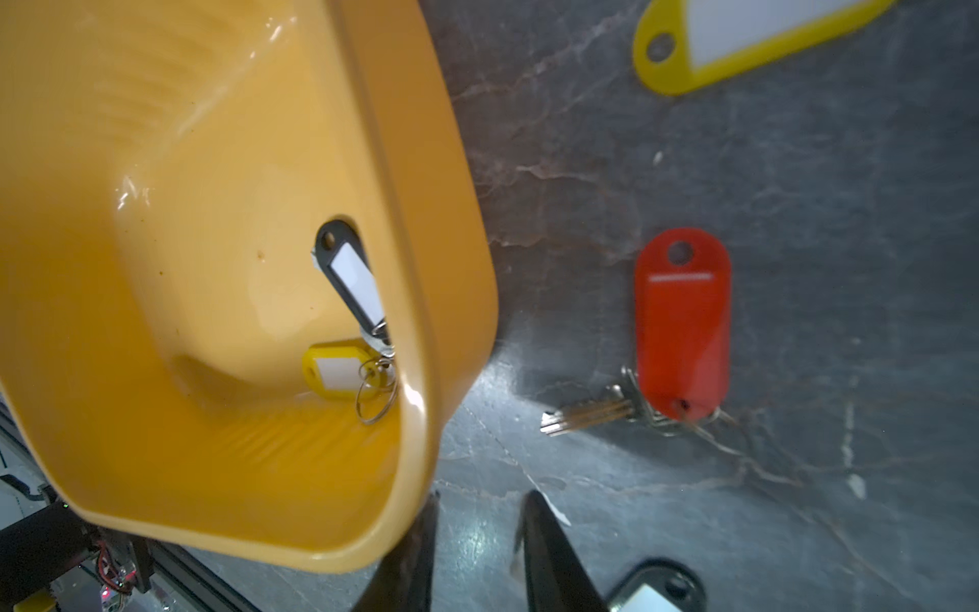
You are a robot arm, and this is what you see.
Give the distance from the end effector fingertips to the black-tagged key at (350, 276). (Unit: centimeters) Approx. 8 centimeters
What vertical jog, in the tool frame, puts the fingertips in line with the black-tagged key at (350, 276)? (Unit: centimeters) 4 centimeters up
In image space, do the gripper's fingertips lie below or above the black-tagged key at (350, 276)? Below
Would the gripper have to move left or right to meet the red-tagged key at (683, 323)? Right
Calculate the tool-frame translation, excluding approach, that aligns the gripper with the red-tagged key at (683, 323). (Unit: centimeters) 5 centimeters right / 4 centimeters up
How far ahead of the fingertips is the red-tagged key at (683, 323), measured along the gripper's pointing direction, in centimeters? Approx. 2 centimeters
